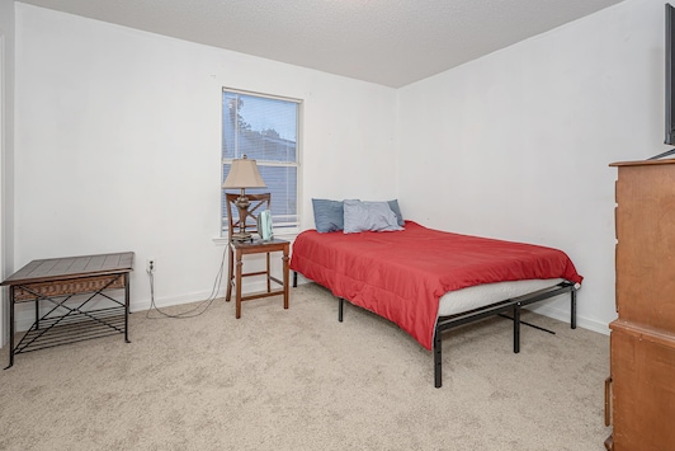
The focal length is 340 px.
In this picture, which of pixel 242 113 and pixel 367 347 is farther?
pixel 242 113

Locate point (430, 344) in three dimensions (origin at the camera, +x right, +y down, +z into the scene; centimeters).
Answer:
(52, 66, 193)

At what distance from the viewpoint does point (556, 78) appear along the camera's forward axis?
288 cm

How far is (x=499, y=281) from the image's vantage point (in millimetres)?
2226

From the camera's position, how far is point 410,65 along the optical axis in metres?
3.70

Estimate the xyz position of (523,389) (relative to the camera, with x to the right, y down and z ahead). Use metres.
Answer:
(1.03, 0.91, 1.93)

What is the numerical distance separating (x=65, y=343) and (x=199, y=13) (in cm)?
264

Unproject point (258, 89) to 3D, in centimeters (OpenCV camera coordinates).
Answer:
(-83, -144, 353)

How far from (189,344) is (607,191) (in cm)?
332

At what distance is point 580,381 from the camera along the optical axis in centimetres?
200

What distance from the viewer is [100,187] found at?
9.45ft

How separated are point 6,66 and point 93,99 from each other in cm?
53

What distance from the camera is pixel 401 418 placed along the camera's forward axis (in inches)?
66.2

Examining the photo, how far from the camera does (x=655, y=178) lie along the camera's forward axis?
1.28m

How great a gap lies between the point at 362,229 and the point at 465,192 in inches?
47.4

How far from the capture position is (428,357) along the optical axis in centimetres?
225

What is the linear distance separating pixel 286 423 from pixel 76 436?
91cm

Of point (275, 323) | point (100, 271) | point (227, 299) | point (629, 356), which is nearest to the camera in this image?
point (629, 356)

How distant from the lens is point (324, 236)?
3424 mm

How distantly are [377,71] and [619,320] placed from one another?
3404 millimetres

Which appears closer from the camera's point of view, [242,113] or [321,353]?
[321,353]

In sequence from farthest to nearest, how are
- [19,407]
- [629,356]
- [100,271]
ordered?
[100,271] > [19,407] > [629,356]

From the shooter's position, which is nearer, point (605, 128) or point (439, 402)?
point (439, 402)
